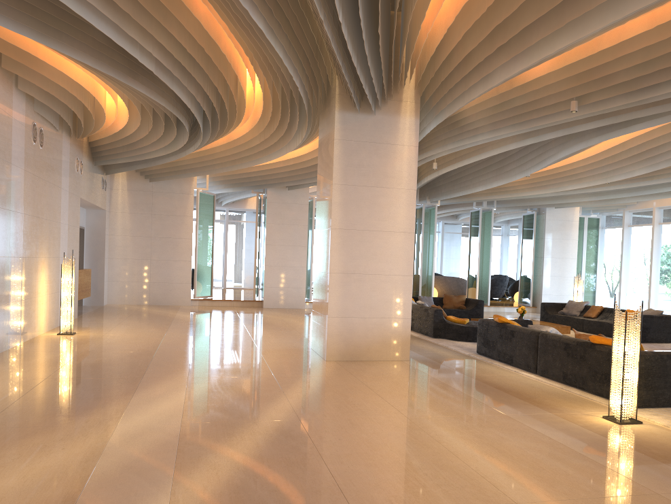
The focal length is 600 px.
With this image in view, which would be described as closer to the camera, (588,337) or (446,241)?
(588,337)

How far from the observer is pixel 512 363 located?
843 centimetres

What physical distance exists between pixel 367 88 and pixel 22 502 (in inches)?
233

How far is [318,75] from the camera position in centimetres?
822

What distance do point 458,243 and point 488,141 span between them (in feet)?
58.1

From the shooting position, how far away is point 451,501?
3.47 m

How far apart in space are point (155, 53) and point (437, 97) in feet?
12.2

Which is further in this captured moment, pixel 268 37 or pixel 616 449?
pixel 268 37

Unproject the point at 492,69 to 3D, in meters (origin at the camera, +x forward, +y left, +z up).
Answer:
(6.76, -1.74, 2.02)

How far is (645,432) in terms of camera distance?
5152mm

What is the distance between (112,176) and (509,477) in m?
15.7

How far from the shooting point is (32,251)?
9.72 m

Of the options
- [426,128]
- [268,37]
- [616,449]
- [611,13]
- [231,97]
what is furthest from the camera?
[231,97]

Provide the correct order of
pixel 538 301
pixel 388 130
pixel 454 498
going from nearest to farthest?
pixel 454 498, pixel 388 130, pixel 538 301

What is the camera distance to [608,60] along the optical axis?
6.99 metres

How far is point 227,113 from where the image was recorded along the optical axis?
32.7 feet

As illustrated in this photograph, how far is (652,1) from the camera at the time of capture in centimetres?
472

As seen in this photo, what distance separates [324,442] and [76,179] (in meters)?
10.3

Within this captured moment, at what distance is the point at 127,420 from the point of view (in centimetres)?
507

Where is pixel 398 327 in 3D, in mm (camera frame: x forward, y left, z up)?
(8711, -916, -1100)

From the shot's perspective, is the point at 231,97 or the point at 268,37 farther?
the point at 231,97

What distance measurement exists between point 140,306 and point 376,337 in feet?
33.4

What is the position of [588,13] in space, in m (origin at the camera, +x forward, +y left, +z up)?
(5.40, -2.25, 2.12)
